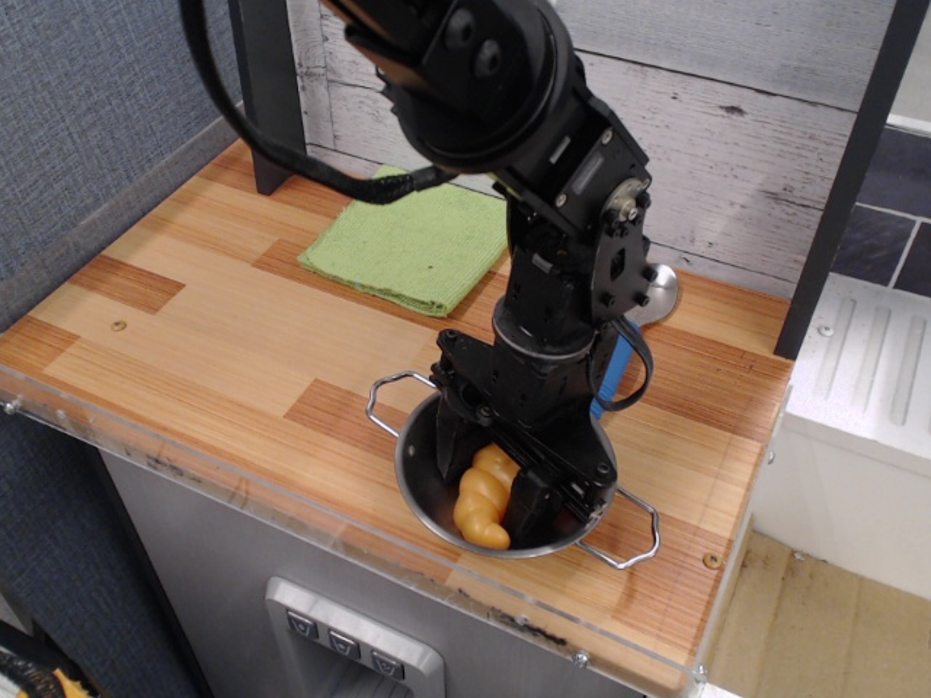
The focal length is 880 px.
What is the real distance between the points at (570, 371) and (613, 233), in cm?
7.7
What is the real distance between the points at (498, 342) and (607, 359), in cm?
5.7
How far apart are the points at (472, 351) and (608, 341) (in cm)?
6.4
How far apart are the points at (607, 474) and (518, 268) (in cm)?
9.0
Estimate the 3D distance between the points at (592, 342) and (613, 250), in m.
0.059
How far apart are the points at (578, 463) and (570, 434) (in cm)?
1.5
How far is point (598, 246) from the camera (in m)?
0.288
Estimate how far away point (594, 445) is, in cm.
35.6
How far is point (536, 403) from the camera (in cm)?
34.5
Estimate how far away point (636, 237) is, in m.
0.301
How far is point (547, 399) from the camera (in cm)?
34.9
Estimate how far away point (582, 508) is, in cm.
35.5
